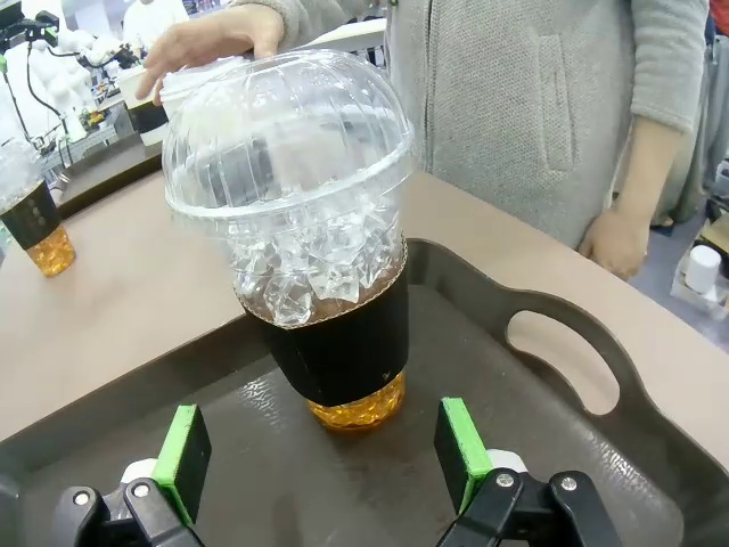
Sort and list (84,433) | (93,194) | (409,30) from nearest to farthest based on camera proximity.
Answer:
1. (84,433)
2. (409,30)
3. (93,194)

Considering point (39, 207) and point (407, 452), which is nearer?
point (407, 452)

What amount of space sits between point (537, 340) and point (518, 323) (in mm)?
18

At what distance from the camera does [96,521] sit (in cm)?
7.6

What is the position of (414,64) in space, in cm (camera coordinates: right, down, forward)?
(6.1, -27.4, 46.6)

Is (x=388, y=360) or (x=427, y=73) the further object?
(x=427, y=73)

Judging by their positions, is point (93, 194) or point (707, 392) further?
point (93, 194)

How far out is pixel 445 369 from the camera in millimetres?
239

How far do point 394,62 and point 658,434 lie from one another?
525 millimetres

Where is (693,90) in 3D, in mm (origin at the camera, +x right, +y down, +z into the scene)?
(358, -210, 310)

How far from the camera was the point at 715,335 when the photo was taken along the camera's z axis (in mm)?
1226

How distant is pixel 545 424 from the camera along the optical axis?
19.9cm

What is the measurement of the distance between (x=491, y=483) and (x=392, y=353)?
0.285 ft

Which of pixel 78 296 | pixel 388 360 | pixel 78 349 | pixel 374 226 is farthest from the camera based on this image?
pixel 78 296

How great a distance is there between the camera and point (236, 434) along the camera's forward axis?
224 millimetres

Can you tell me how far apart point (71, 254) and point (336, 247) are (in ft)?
1.573

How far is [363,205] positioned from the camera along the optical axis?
0.397ft

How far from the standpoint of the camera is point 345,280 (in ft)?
0.453

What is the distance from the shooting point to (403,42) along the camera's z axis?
466 millimetres

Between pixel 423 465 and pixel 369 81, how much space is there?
0.576 ft

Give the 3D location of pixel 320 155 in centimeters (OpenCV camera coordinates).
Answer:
(-1.2, -3.6, 11.2)

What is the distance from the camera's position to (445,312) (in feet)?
0.899

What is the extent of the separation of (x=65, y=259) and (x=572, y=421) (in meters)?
0.553
